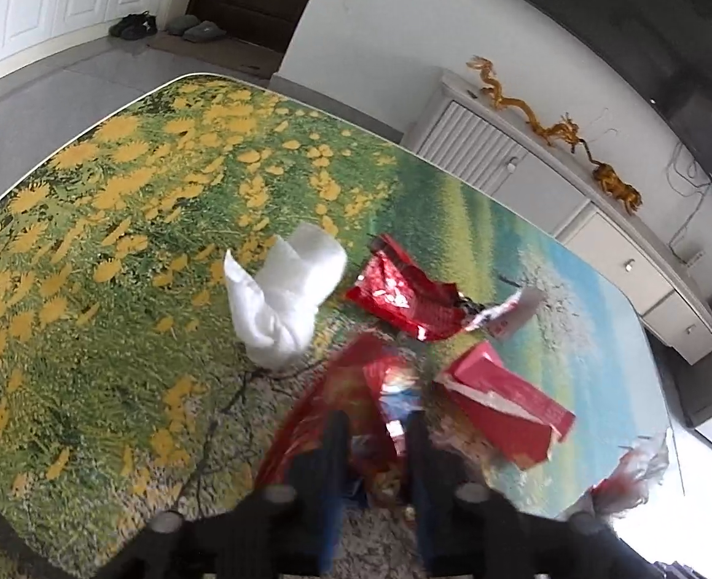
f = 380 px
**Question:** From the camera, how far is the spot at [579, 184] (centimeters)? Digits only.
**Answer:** 107.5

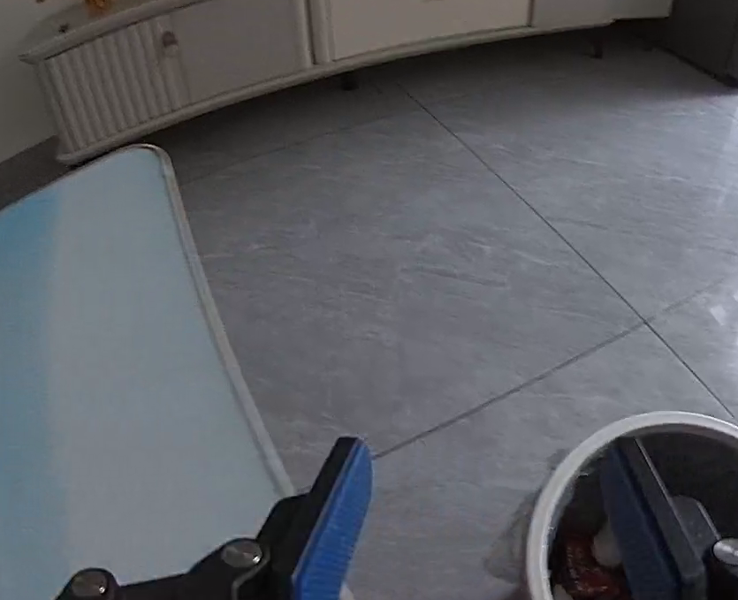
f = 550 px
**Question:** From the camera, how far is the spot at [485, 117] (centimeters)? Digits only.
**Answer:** 124.8

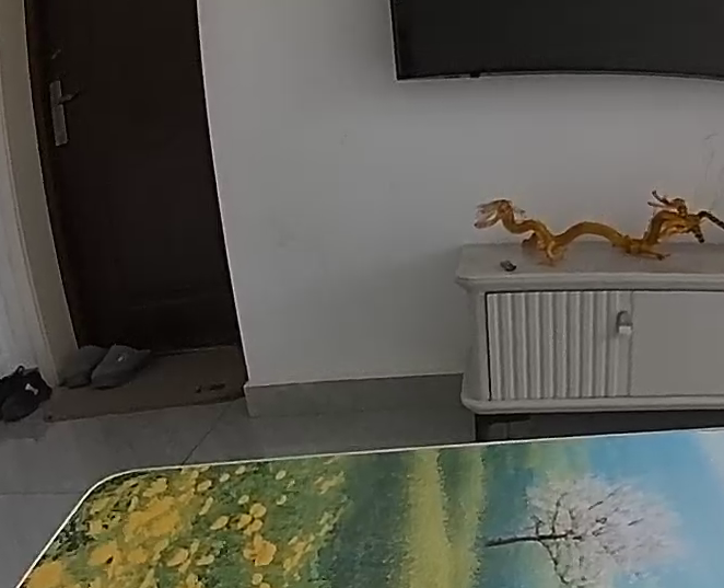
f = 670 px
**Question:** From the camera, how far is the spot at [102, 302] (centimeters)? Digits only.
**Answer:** 252.9

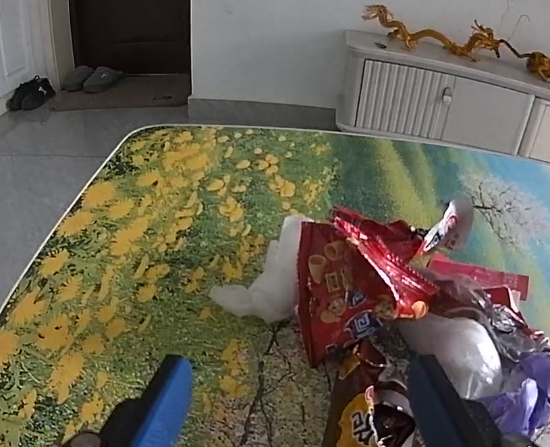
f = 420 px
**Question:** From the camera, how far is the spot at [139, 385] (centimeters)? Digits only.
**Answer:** 20.2

